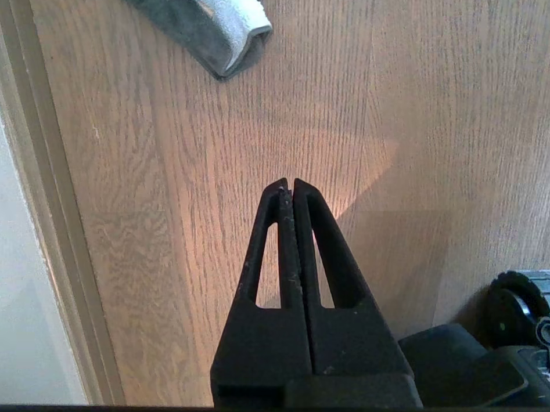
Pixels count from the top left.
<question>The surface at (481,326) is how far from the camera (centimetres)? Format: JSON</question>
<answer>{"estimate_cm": 56.9}</answer>
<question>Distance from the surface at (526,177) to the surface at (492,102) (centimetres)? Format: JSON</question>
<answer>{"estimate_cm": 11.3}</answer>
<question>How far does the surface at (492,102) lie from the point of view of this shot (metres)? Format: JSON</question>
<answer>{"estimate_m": 0.455}</answer>
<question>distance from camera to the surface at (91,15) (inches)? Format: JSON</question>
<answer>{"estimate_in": 15.8}</answer>
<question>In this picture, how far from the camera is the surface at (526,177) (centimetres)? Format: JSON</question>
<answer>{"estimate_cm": 49.3}</answer>
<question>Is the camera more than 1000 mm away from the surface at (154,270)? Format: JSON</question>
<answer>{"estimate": false}</answer>
